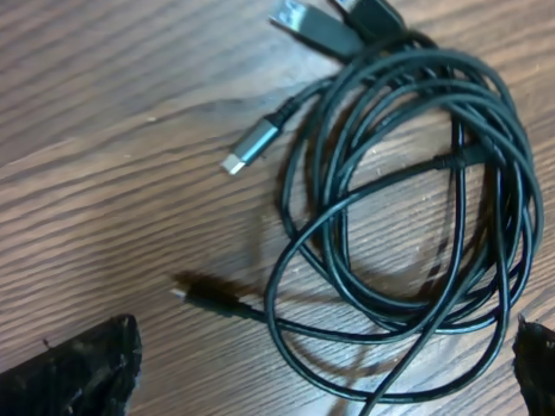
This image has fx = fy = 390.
Q1. If this image were shown on a transparent display and viewed from its back, is the silver-tipped plug near x=251, y=144 to the left or right of the coil near x=526, y=213?
A: right
B: left
A1. A

Q2. Is a leftward sweep from the image centre the one that risks meeting the coil near x=526, y=213?
A: yes
B: no
A2. B

Q3. Swiping the small plug near x=203, y=296 toward the gripper: left or right, from the camera's view?
A: left
B: right
A3. B

